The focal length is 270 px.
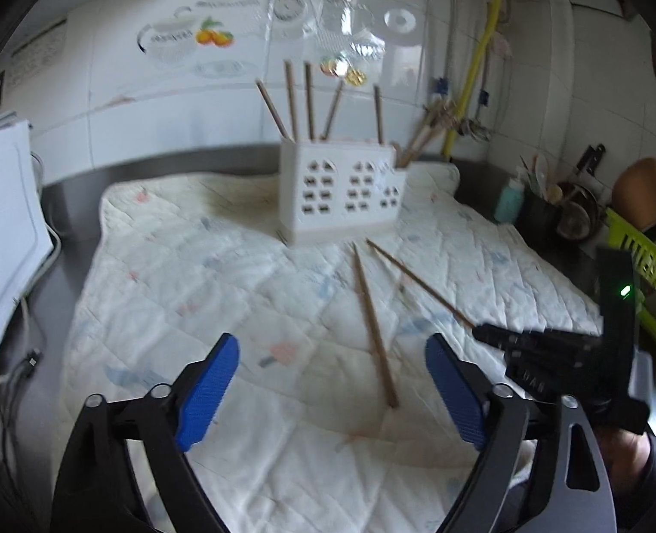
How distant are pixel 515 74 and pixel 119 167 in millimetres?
983

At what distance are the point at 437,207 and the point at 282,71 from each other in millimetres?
437

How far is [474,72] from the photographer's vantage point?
41.9cm

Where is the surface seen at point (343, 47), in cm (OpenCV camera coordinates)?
(2.7, -40.8, 36.9)

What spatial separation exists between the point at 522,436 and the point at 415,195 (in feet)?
1.959

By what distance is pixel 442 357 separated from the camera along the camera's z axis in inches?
3.54

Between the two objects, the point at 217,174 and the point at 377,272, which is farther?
the point at 217,174

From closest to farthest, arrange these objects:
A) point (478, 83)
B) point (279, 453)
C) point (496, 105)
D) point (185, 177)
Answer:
point (279, 453)
point (185, 177)
point (478, 83)
point (496, 105)

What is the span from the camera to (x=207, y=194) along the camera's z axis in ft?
1.338

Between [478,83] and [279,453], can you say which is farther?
[478,83]

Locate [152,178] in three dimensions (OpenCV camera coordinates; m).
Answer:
(-0.298, -0.147, 0.359)

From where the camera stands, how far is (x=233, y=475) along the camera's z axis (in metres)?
0.124

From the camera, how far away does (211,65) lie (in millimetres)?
312

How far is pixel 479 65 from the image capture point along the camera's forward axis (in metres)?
0.438

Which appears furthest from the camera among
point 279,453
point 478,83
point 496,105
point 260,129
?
point 496,105

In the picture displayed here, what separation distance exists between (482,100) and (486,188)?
0.274m

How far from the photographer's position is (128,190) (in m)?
0.337

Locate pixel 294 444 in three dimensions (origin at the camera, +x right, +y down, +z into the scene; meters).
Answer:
(-0.023, 0.122, 0.151)

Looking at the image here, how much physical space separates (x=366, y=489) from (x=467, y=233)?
1.542ft

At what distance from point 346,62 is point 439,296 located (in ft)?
1.447

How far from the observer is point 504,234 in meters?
0.471

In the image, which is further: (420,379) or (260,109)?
(260,109)

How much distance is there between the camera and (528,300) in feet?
0.998
